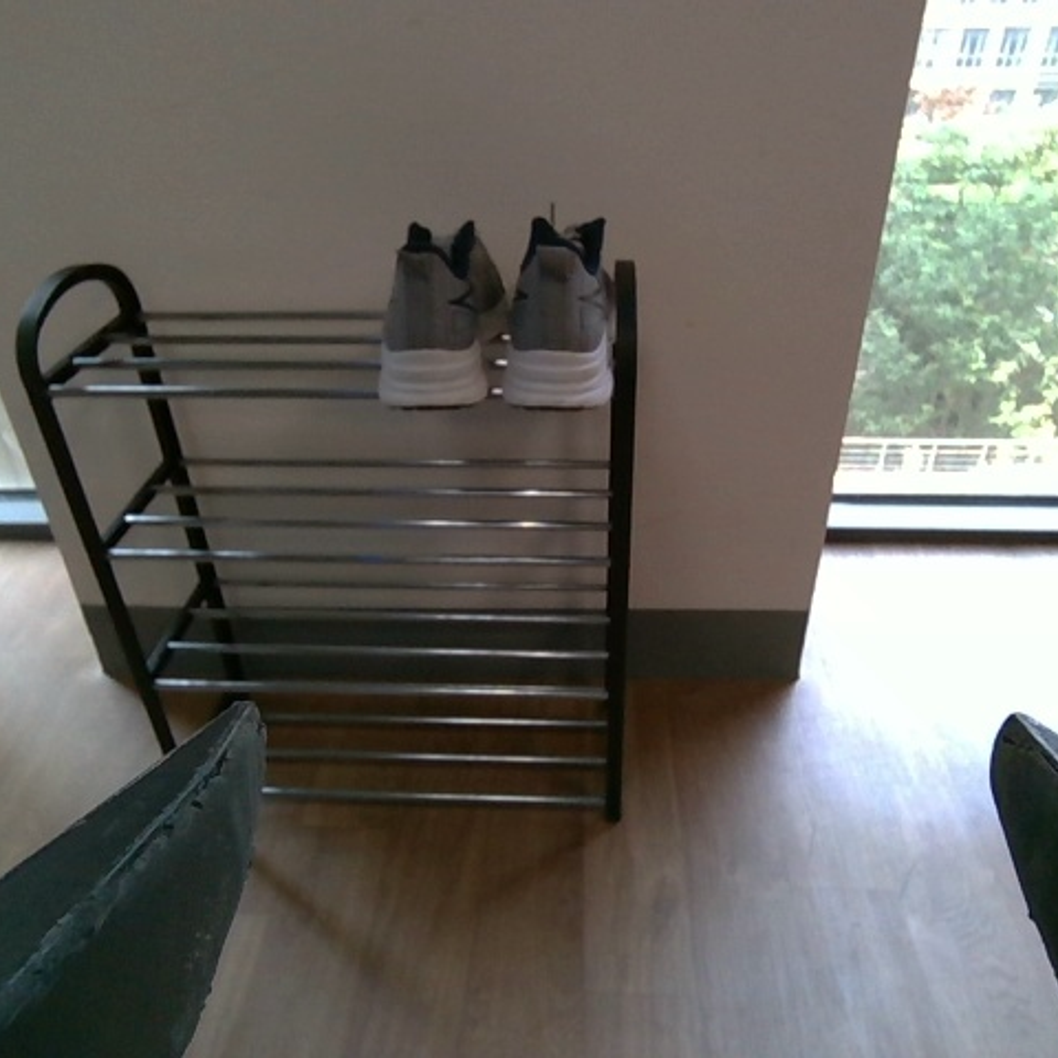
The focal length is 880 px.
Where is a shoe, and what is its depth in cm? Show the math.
Pixel: (560, 320)
Endpoints: (557, 407), (561, 235)
Apparent size = sqrt((561 - 557)^2 + (407 - 235)^2) = 172 px
Physical size: about 12.6 cm
Distance from the camera = focal length * physical size / apparent size = 880 * 12.6 / 172 = 64.5 cm
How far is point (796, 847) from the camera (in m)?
0.922
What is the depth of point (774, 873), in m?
0.894
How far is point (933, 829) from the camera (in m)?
0.941
